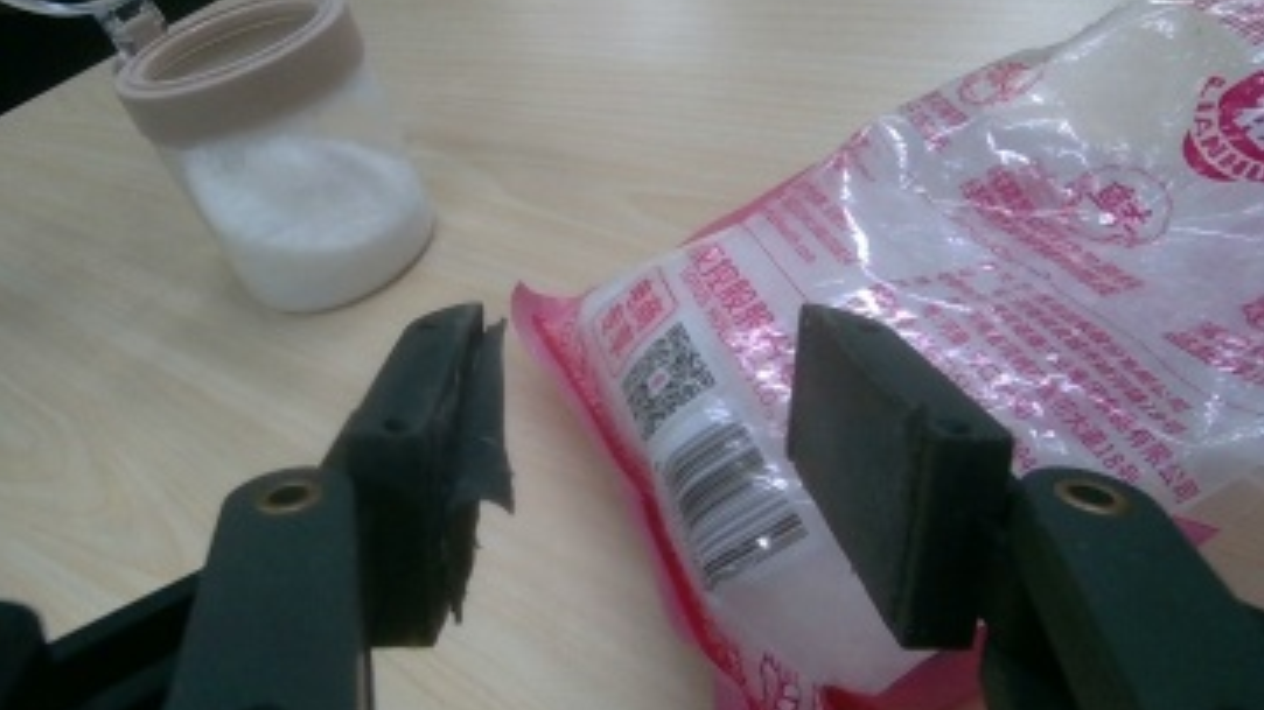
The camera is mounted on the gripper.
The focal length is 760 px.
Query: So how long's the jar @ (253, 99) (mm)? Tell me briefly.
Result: Looks like 114 millimetres.
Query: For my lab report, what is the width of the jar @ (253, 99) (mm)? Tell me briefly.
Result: It measures about 72 millimetres.
